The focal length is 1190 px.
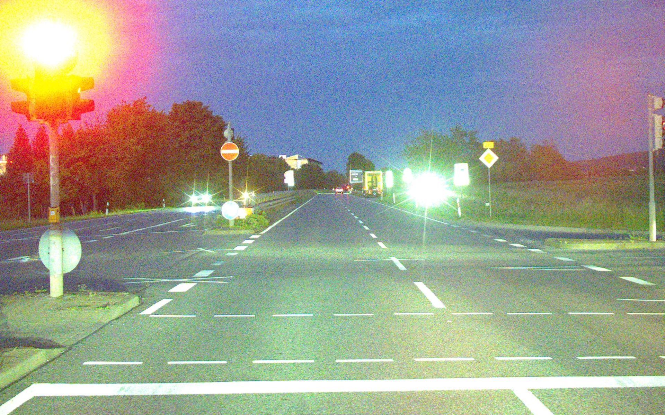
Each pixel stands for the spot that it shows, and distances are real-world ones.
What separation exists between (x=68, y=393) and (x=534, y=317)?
21.4ft

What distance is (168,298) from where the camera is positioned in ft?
53.2

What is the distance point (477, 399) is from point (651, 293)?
9569 millimetres

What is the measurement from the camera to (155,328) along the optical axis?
502 inches

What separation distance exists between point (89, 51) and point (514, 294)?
6738 mm

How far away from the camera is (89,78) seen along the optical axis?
14.6 metres

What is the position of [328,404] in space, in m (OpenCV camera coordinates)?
(-0.01, 1.38, 8.22)

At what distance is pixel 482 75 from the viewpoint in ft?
163

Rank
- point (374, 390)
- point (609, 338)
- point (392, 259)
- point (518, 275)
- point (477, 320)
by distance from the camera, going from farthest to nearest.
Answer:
1. point (392, 259)
2. point (518, 275)
3. point (477, 320)
4. point (609, 338)
5. point (374, 390)

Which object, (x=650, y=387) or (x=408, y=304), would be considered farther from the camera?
(x=408, y=304)

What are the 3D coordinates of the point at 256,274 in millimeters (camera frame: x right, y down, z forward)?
(-1280, 1223, 20443)

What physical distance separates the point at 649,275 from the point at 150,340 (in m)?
11.6

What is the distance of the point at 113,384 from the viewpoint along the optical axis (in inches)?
361

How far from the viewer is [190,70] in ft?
127

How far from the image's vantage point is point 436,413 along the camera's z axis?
785cm

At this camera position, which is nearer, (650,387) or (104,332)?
(650,387)

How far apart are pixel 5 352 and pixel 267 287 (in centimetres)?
809

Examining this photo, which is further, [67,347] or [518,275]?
[518,275]

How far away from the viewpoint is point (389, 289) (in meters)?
17.4

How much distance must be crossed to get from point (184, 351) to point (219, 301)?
484cm

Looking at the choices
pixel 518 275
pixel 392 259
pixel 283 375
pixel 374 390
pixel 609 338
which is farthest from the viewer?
pixel 392 259

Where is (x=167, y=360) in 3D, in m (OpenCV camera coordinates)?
(-1.42, 1.36, 10.34)

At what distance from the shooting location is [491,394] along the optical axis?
28.5 feet
